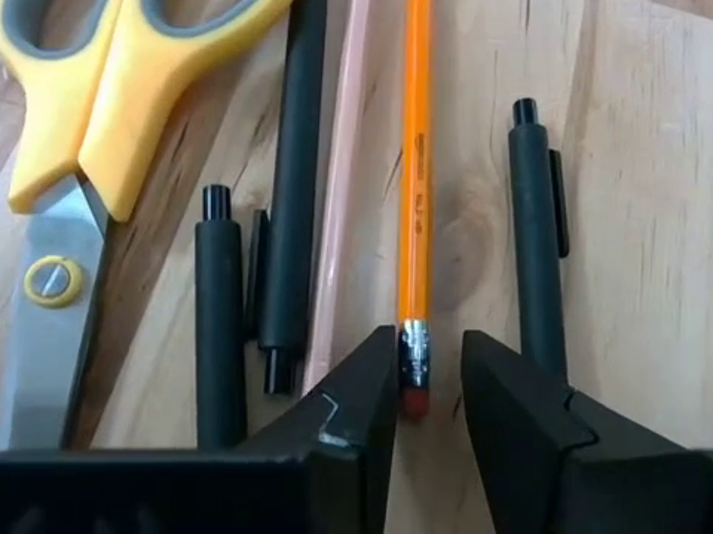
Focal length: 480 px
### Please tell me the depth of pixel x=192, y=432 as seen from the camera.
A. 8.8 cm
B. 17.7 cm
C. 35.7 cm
A

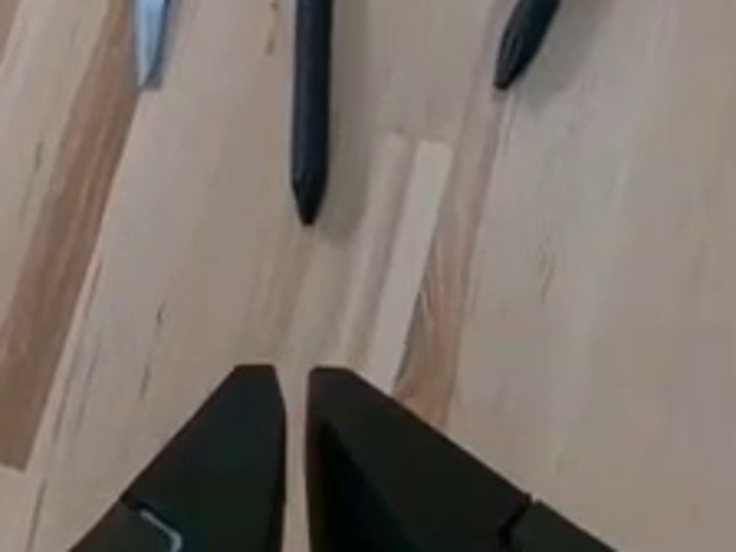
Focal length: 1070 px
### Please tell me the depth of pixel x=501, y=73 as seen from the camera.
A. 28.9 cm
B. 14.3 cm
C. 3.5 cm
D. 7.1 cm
A

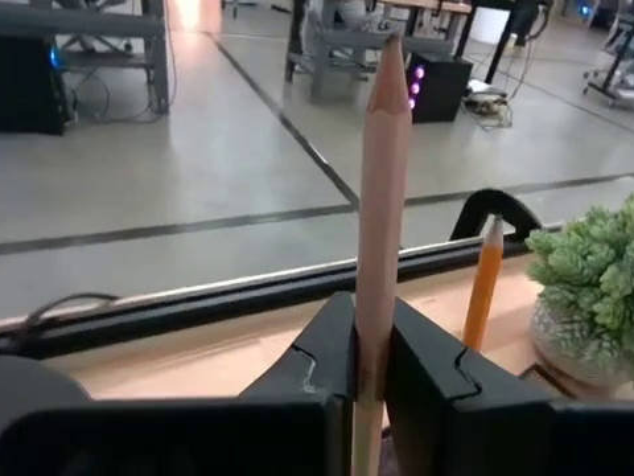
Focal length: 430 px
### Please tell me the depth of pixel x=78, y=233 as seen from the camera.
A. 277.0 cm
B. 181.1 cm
B

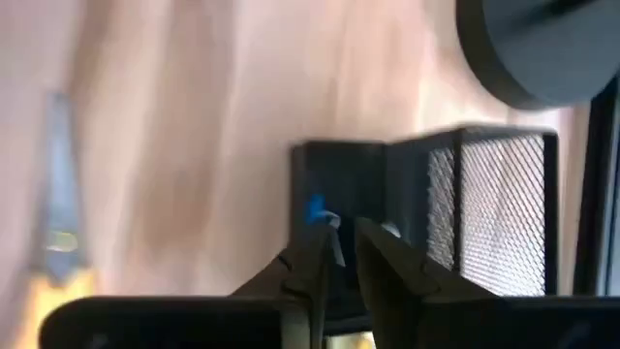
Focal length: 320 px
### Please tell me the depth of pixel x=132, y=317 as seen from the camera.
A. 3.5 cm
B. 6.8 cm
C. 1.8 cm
A

